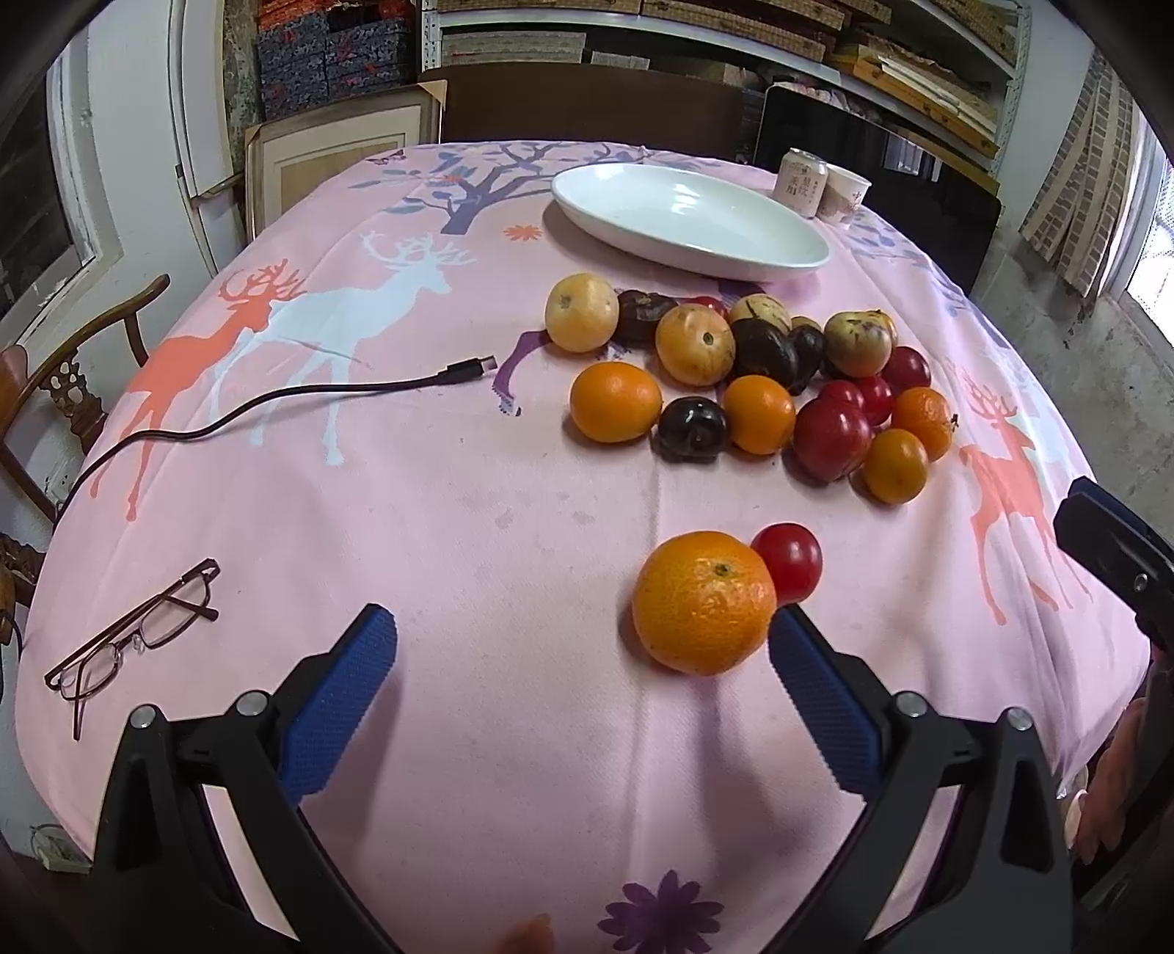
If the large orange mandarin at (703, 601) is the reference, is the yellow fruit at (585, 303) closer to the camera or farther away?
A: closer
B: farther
B
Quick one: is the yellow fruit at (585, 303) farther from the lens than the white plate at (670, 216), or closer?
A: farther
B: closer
B
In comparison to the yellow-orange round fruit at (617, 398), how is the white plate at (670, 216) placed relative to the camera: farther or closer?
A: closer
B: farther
B
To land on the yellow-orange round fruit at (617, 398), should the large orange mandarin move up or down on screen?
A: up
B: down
A
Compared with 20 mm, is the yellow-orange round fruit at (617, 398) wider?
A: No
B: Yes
B
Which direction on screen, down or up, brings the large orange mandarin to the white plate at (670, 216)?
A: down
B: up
B
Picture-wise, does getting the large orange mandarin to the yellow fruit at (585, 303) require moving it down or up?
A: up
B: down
A
